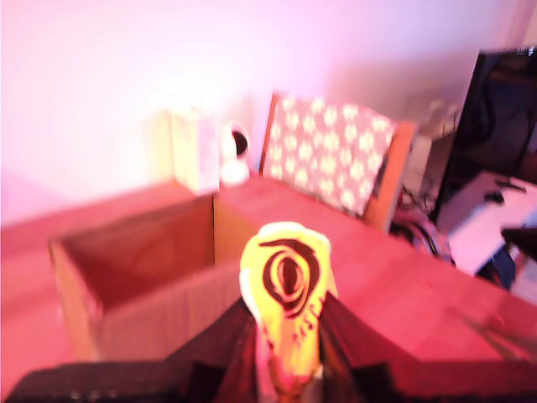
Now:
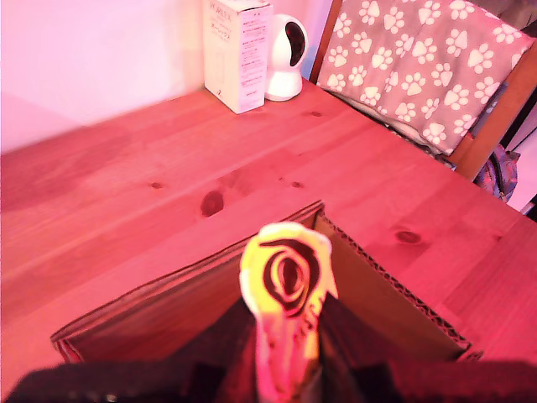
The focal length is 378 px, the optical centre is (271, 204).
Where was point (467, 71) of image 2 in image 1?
[360, 152]
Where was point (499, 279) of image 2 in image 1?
[390, 287]
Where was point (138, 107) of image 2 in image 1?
[121, 192]
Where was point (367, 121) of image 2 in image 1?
[300, 197]
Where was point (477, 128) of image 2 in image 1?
[377, 192]
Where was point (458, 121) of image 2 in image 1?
[361, 188]
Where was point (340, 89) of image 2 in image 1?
[280, 177]
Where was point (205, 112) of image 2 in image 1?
[173, 194]
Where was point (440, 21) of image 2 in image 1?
[338, 122]
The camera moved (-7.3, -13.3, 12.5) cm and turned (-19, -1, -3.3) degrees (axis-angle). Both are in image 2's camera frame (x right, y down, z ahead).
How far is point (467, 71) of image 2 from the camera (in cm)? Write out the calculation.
Match in image 1: (360, 152)
Lens distortion: small
Corrected for the turn = (360, 152) rotated by (19, 1, 3.3) degrees = (384, 19)
Parallax in x = 384 - 467 = -83 px
Pixels from centre = 384 - 271 = 113 px
Depth = (focal length * move right - pixels from centre * move ahead) / parallax = (378 * (-7.3) - 113 * 12.5) / (-83) = (-2759.4 - 1412.5) / (-83) = -4171.9 / (-83) = 50.3 cm
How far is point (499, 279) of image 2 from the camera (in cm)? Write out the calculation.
Match in image 1: (390, 287)
Lens distortion: small
Corrected for the turn = (390, 287) rotated by (19, 1, 3.3) degrees = (394, 167)
Parallax in y = 167 - 279 = -112 px
Pixels from centre = 167 - 204 = -37 px
Depth = (focal length * move down - pixels from centre * move ahead) / parallax = (378 * (-13.3) - (-37) * 12.5) / (-112) = (-5027.4 - (-462.5)) / (-112) = -4564.9 / (-112) = 40.8 cm
